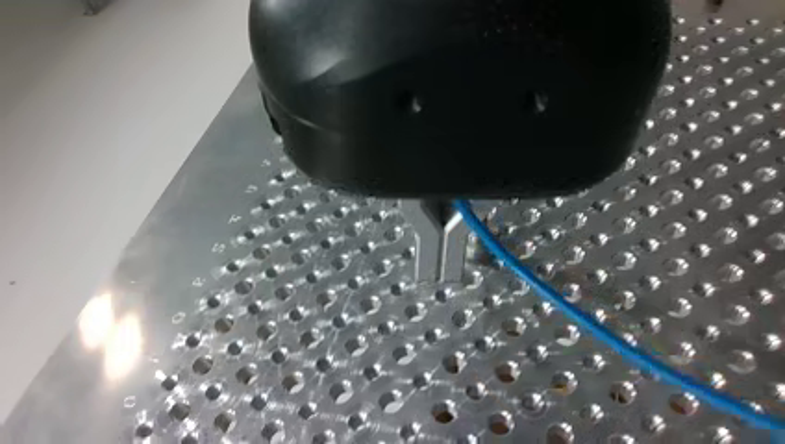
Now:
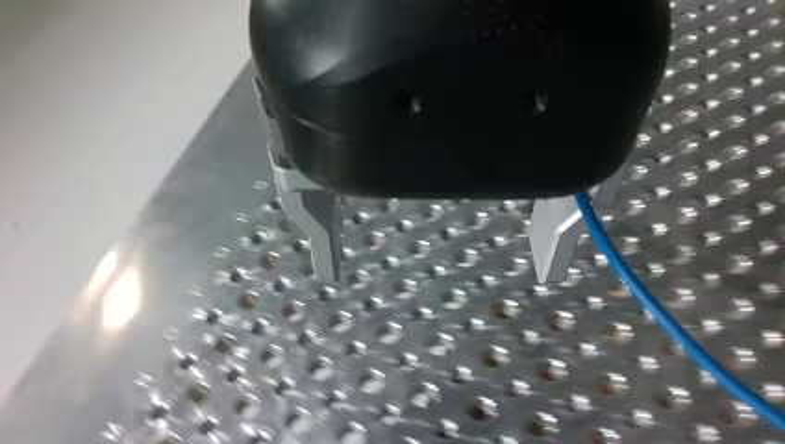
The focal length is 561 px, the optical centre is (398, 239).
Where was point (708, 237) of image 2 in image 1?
[703, 250]
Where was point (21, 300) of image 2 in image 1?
out of view
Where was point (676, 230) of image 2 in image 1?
[672, 244]
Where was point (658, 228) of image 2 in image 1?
[654, 243]
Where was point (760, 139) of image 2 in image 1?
[748, 152]
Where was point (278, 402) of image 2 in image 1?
out of view
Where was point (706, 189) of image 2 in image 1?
[696, 205]
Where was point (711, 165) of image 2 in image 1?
[702, 180]
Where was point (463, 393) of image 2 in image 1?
out of view
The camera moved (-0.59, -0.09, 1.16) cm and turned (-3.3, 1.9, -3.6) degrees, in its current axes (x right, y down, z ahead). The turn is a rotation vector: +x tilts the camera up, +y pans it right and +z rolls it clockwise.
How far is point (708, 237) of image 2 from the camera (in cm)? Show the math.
Same point in image 1: (703, 250)
Lens distortion: small
Corrected for the turn = (703, 250) rotated by (3.3, -1.9, 3.6) degrees = (679, 236)
Parallax in x = 679 − 708 = -29 px
Pixels from centre = 679 − 398 = 281 px
Depth = (focal length × move right − pixels from centre × move ahead) / parallax = (561 × (-0.59) − 281 × 1.16) / (-29) = (-330.99 − 325.96) / (-29) = -656.95 / (-29) = 22.7 cm
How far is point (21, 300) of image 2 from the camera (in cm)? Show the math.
Same point in image 1: out of view, so can't triangulate
Depth by eye ≈ 24.7 cm
